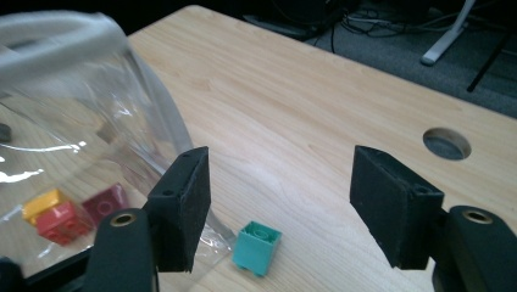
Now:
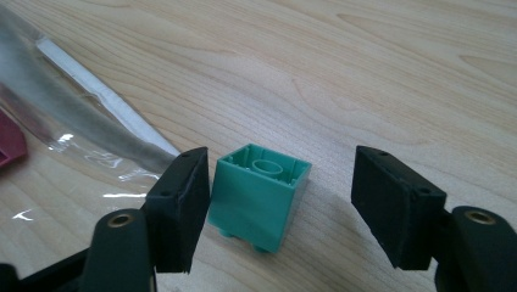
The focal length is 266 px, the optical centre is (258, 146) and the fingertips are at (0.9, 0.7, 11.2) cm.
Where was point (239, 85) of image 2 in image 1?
[251, 183]
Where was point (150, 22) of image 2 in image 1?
[199, 133]
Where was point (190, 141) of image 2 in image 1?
[223, 213]
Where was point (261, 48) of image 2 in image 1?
[265, 161]
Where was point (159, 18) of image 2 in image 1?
[204, 132]
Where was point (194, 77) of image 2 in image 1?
[226, 175]
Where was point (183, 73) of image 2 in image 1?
[220, 171]
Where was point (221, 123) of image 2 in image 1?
[240, 204]
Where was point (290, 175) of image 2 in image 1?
[271, 238]
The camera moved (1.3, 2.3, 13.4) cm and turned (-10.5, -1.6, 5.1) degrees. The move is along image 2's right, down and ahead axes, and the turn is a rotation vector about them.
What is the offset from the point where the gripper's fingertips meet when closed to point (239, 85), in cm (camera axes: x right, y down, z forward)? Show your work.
Same point in image 1: (251, 183)
Lens distortion: small
Corrected for the turn = (251, 183) rotated by (10.5, 1.6, -5.1) degrees = (260, 134)
Disparity in y = 134 − 85 = 49 px
Pixels from centre = 134 − 146 = -12 px
Depth = (focal length × move down − pixels from centre × move ahead) ÷ disparity = (266 × 2.3 − (-12) × 13.4) ÷ 49 = (611.8 − (-160.8)) ÷ 49 = 772.6 ÷ 49 = 15.8 cm
Right of the camera = (x − centre x) × depth ÷ focal length = (239 − 258) × 15.8 ÷ 266 = -1.1 cm
Down from the camera = (y − centre y) × depth ÷ focal length = (85 − 146) × 15.8 ÷ 266 = -3.6 cm
Offset = (right, down, depth) − fingertips = (-1.1, -3.6, 15.8) − (0.9, 0.7, 11.2) = (-2.0, -4.3, 4.6) cm
Would the fingertips close on that exact spot? no
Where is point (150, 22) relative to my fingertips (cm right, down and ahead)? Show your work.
Same point in image 1: (199, 133)
Lens distortion: small
Corrected for the turn = (199, 133) rotated by (10.5, 1.6, -5.1) degrees = (202, 89)
Disparity in y = 89 − 22 = 67 px
Pixels from centre = 89 − 146 = -57 px
Depth = (focal length × move down − pixels from centre × move ahead) ÷ disparity = (266 × 2.3 − (-57) × 13.4) ÷ 67 = (611.8 − (-763.8)) ÷ 67 = 1375.6 ÷ 67 = 20.5 cm
Right of the camera = (x − centre x) × depth ÷ focal length = (150 − 258) × 20.5 ÷ 266 = -8.3 cm
Down from the camera = (y − centre y) × depth ÷ focal length = (22 − 146) × 20.5 ÷ 266 = -9.6 cm
Offset = (right, down, depth) − fingertips = (-8.3, -9.6, 20.5) − (0.9, 0.7, 11.2) = (-9.2, -10.3, 9.3) cm
Would the fingertips close on that exact spot? no
